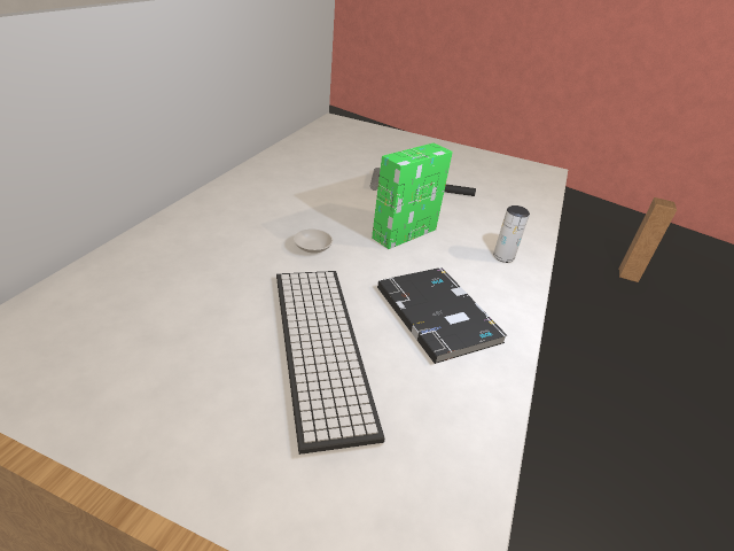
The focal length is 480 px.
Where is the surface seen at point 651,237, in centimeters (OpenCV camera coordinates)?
(130.7, -17.6, 222.3)

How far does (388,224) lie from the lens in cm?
115.3

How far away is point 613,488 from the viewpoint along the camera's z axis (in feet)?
4.72

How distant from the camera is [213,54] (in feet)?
4.05

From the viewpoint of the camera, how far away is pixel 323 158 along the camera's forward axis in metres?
1.59

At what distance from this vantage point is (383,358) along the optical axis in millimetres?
885

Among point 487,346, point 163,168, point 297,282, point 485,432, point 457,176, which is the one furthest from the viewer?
point 457,176

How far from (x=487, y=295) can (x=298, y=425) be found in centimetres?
53.4

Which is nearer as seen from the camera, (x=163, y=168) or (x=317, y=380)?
(x=317, y=380)

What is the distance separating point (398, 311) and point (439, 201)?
37.7cm

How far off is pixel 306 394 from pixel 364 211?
0.66 metres

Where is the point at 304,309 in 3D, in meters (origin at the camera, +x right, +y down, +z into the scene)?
(-0.123, 0.067, 0.952)

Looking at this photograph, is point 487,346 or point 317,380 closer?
point 317,380

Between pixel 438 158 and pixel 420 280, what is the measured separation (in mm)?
298

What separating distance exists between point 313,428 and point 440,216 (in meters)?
0.79

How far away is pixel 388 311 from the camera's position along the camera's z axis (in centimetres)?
99.4

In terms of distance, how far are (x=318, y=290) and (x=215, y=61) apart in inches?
27.39

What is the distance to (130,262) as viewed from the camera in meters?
1.04

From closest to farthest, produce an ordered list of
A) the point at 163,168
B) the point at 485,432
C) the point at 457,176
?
the point at 485,432, the point at 163,168, the point at 457,176

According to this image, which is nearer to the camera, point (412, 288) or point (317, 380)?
point (317, 380)

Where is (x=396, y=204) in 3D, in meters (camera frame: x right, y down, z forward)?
(0.067, -0.162, 1.114)

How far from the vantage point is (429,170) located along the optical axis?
3.716ft

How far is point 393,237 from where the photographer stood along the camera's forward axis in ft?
3.85
